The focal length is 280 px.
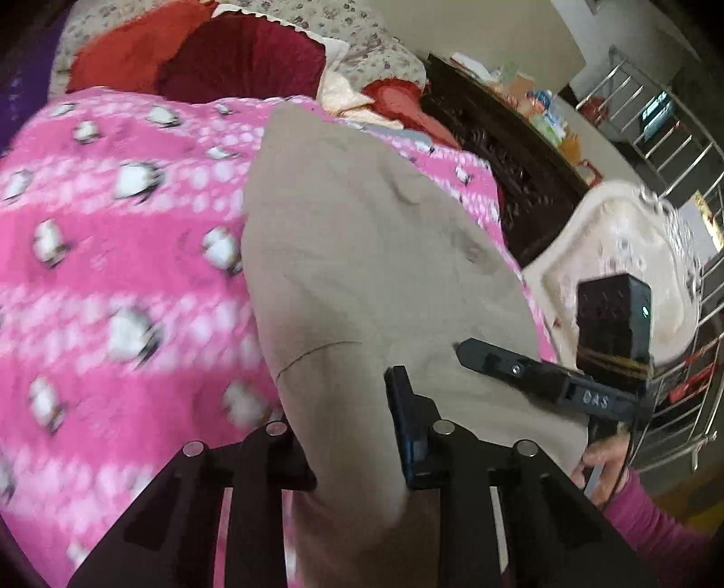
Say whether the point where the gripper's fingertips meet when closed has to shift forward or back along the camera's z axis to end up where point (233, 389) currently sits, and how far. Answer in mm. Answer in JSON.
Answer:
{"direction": "forward", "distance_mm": 70}

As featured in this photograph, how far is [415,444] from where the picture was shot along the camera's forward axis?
0.073m

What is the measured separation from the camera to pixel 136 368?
16.2 cm

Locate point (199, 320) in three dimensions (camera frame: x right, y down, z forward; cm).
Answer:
(-13.7, 1.4, 20.5)

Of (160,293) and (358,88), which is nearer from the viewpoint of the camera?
(160,293)

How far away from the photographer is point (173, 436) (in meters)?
0.158

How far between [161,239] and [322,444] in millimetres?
225

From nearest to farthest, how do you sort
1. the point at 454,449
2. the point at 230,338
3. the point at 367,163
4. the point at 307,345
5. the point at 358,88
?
the point at 454,449 < the point at 307,345 < the point at 367,163 < the point at 230,338 < the point at 358,88

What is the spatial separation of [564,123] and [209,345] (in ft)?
5.103

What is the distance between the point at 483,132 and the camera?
803 millimetres

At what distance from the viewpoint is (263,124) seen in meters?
0.325

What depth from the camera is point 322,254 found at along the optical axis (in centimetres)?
12.8

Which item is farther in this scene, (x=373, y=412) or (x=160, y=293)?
(x=160, y=293)

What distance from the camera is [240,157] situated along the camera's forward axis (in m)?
0.240

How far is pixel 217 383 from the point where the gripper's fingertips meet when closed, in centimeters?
13.6

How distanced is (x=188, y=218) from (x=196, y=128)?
6.55 inches

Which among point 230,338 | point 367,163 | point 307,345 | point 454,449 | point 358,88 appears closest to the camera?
point 454,449

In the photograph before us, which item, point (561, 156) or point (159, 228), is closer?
point (159, 228)

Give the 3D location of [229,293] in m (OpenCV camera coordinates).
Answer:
(-0.117, -0.009, 0.226)

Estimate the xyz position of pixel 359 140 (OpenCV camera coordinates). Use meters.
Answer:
(-0.002, -0.126, 0.189)

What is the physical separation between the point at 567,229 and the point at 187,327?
32.22 inches

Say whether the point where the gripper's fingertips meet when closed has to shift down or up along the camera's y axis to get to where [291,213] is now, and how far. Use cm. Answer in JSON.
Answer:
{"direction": "up", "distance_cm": 8.1}

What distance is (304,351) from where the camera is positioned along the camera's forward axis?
0.328ft

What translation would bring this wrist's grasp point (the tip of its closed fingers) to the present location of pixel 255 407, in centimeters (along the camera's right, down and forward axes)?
(-8.5, 5.0, 7.1)

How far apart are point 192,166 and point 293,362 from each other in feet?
0.742

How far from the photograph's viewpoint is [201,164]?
0.208 metres

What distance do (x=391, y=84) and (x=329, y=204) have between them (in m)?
0.901
